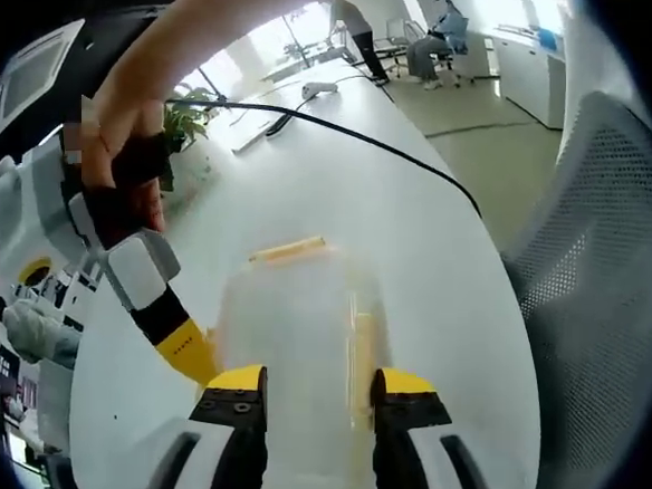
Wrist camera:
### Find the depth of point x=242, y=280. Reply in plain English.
The depth of point x=242, y=280 is 10.8 in.

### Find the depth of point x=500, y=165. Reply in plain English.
The depth of point x=500, y=165 is 49.0 in.

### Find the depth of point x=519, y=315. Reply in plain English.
The depth of point x=519, y=315 is 5.5 in.

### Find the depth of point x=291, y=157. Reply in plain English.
The depth of point x=291, y=157 is 17.4 in.

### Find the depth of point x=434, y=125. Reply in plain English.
The depth of point x=434, y=125 is 68.6 in.

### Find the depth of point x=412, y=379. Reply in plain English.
The depth of point x=412, y=379 is 3.5 in.

